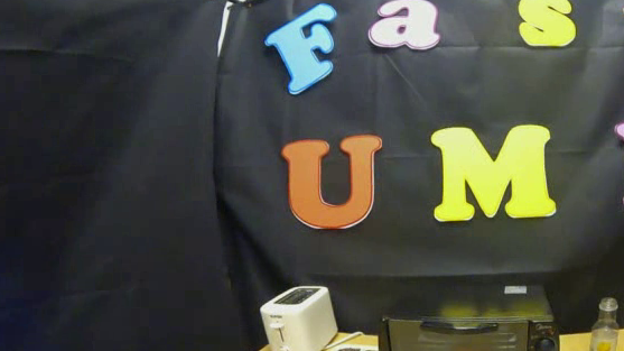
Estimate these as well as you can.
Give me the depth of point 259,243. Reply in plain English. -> Estimated at 111.1 centimetres.
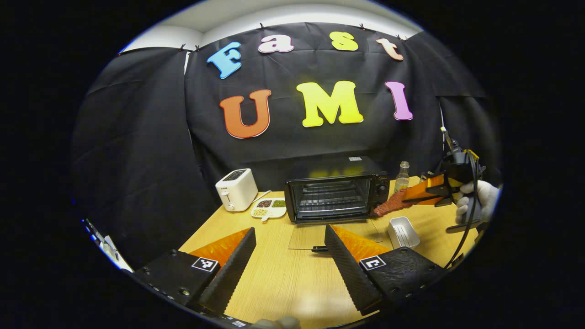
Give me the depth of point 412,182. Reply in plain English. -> Estimated at 56.8 centimetres.
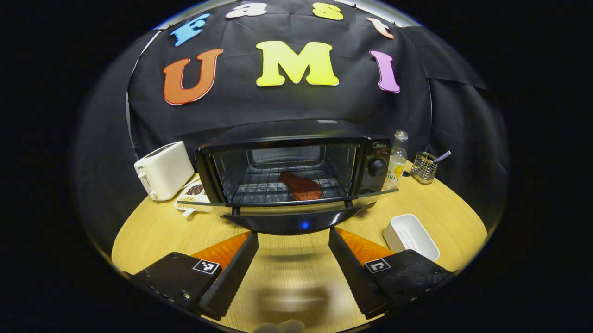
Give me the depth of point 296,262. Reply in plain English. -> Estimated at 20.1 centimetres.
